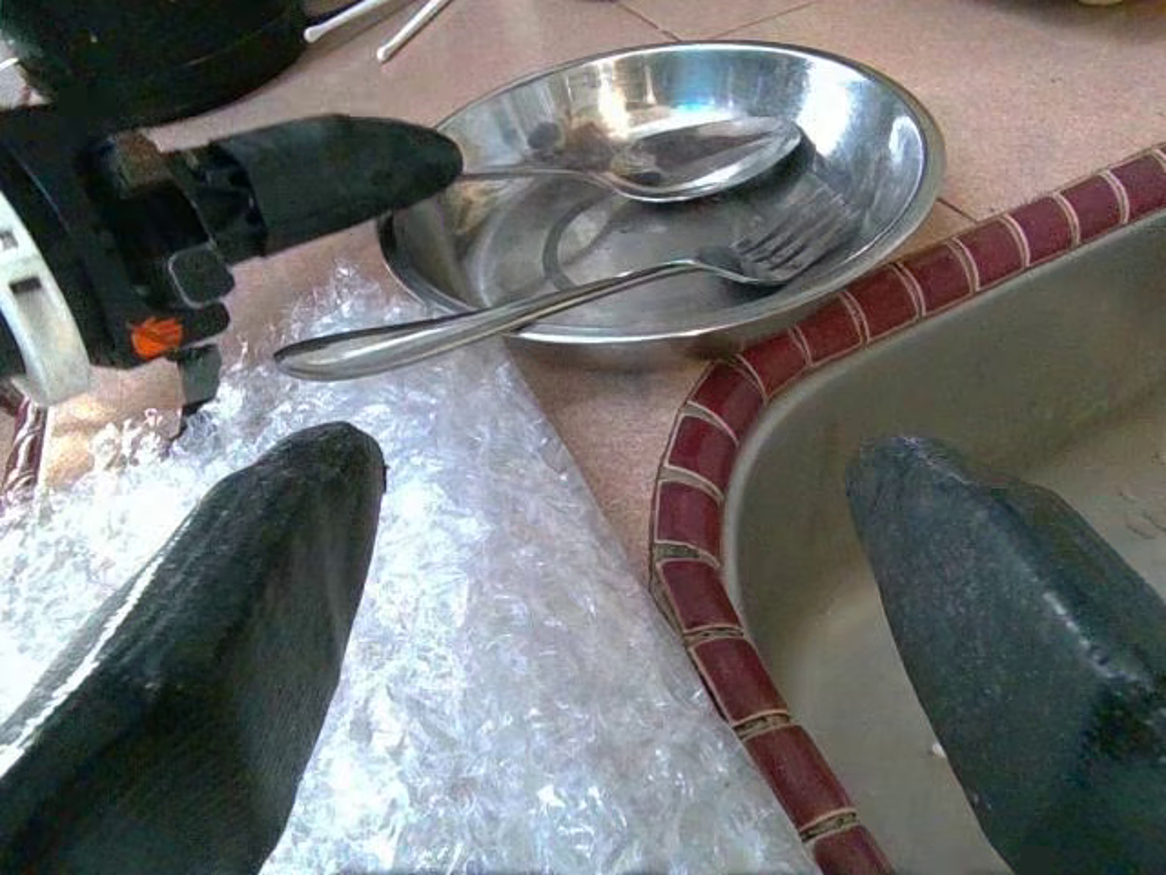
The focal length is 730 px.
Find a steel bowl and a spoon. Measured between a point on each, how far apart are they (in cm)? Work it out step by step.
Steel bowl: at (483, 245), depth ≈ 24.6 cm
Spoon: at (702, 159), depth ≈ 25.0 cm
Gap across the image ≈ 8.1 cm
Depth gap = 25.0 - 24.6 = 0.4 cm
Straight-line distance = sqrt(gap across the image^2 + depth gap^2) = sqrt(8.1^2 + 0.4^2) = 8.1 cm
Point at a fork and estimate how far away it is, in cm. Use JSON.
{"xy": [815, 223], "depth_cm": 22.2}
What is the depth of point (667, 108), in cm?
26.4
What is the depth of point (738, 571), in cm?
17.8
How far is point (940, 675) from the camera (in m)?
0.08
